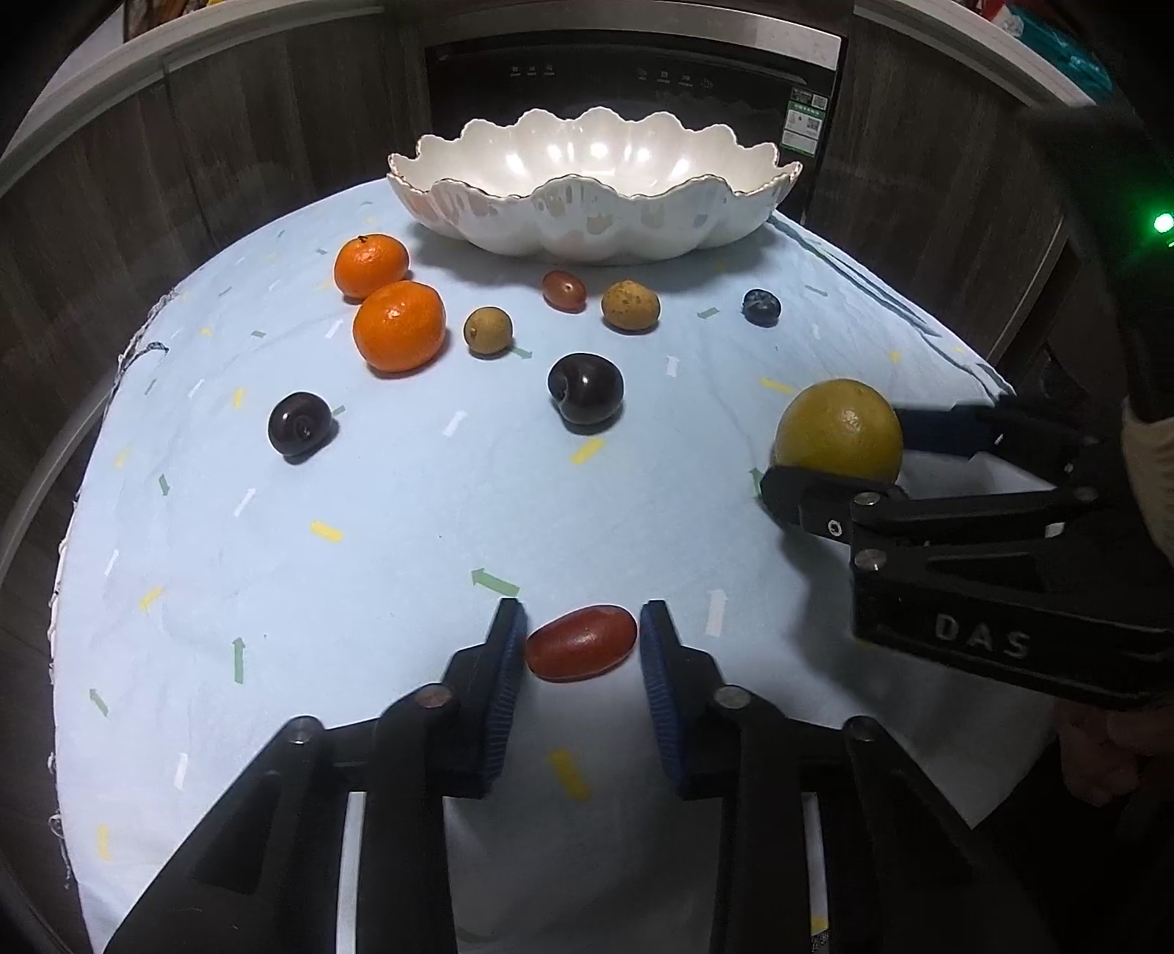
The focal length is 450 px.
Q1. will need to grip the dark cherry at column 585, row 385, how wide is it
(in cm)
A1. 2.8

Q2. what is distance of the scalloped white bowl at column 596, row 187 to the camera
(in cm)
A2. 16.3

Q3. please estimate depth for the dark cherry at column 585, row 385
(in cm)
A3. 15.6

